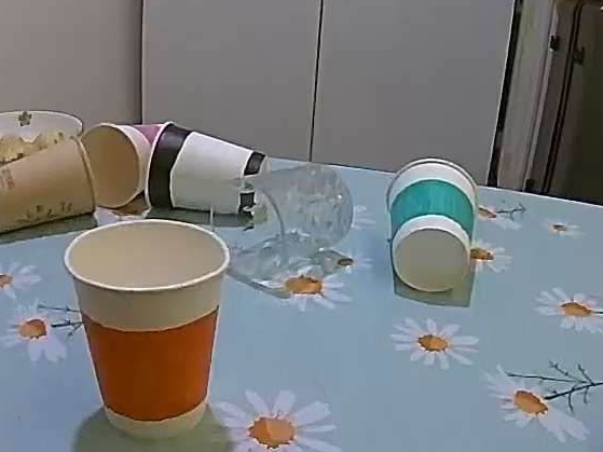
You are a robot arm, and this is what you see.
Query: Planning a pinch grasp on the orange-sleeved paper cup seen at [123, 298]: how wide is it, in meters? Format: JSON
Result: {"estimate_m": 0.060}
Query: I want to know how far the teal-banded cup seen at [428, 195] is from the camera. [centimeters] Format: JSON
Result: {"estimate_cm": 47.1}
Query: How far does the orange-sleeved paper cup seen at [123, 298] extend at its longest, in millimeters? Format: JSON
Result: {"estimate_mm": 108}
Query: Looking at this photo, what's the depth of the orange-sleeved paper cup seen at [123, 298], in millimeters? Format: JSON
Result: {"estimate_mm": 271}
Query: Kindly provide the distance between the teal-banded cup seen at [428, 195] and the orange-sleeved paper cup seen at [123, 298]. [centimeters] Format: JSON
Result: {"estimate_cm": 27.4}
